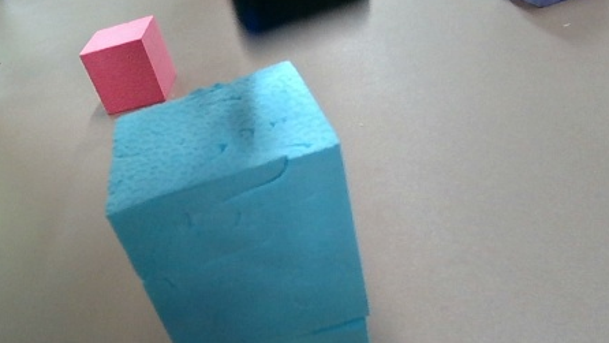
Judging by the image, how wide do you think the top block is, in inches? Tell me briefly.
About 2.3 inches, judging by the image.
How far is the top block from me, looking through this camera, in inches? Tell me briefly.
Roughly 5.3 inches from the viewpoint.
